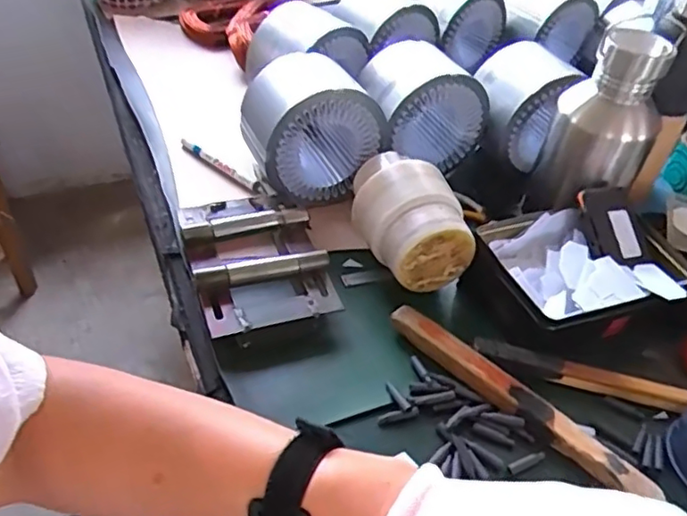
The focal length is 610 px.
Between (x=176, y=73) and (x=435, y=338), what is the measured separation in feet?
2.315

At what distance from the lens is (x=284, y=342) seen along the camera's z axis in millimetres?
604

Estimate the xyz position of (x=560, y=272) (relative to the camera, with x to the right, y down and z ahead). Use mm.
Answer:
(231, 16, 652)

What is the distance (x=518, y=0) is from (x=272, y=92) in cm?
62.9

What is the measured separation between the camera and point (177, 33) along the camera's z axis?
1.128 meters

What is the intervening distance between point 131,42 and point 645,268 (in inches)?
34.82

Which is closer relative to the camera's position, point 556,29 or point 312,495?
point 312,495

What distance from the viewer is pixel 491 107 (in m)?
0.837

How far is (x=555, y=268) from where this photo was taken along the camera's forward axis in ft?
2.185

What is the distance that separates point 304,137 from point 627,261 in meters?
0.387

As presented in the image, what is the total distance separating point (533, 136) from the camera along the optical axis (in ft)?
2.691

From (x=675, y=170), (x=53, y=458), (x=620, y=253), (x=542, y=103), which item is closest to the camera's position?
(x=53, y=458)

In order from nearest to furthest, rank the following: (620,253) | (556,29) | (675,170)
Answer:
(620,253) → (675,170) → (556,29)

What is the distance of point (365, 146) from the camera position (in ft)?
2.454

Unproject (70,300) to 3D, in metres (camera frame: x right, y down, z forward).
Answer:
(-0.767, 0.119, 1.716)

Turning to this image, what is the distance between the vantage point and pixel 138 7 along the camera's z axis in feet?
3.824

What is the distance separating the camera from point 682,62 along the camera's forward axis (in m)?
0.734

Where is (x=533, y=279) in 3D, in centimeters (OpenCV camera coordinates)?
(19.9, 2.3, 64.3)

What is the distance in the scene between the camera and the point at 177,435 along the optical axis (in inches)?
13.43

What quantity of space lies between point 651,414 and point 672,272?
172mm

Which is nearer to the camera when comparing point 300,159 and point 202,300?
point 202,300

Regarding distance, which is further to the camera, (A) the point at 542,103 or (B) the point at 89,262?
(B) the point at 89,262

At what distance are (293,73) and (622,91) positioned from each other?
0.396 metres
